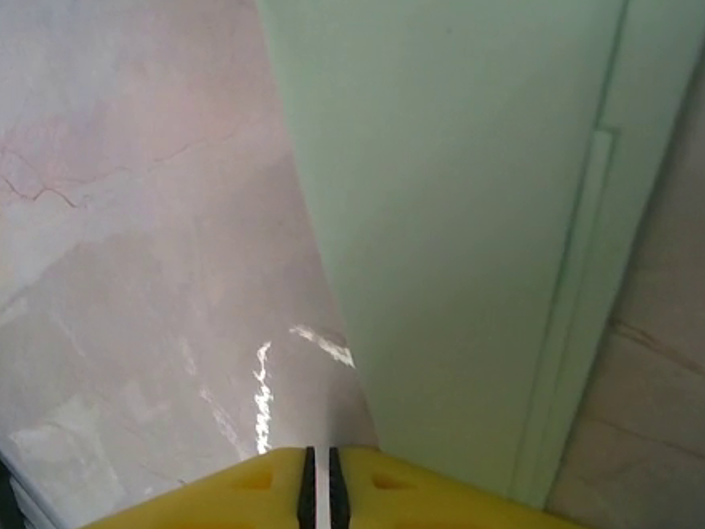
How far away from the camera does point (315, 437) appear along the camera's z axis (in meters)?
0.097

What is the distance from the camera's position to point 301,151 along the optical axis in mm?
75

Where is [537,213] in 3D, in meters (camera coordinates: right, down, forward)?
(0.017, -0.005, 0.058)

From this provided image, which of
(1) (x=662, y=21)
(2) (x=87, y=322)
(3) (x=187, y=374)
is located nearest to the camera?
(1) (x=662, y=21)

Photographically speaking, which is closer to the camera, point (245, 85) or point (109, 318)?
point (245, 85)

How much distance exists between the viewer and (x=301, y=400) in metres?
0.096

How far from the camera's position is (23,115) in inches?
4.82

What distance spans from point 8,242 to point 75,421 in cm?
5.6

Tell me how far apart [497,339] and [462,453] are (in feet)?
0.060

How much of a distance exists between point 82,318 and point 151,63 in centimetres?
7.8

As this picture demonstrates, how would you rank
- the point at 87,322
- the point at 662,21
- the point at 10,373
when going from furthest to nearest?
the point at 10,373 → the point at 87,322 → the point at 662,21

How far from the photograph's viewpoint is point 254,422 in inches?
4.26

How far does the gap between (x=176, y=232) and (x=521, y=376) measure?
6.0 centimetres

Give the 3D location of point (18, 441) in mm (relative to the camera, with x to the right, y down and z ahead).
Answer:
(-131, 70, 240)

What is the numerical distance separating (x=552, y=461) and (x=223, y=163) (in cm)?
5.5

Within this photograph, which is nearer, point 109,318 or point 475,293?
point 475,293

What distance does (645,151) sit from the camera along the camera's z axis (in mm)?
50

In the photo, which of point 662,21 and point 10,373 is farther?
point 10,373

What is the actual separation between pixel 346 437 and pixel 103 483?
12.3 cm

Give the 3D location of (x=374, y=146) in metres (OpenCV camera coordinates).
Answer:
(0.002, -0.013, 0.067)

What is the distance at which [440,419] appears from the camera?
7.8 centimetres

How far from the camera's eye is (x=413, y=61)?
6.0cm

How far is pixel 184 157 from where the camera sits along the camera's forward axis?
9.1 centimetres
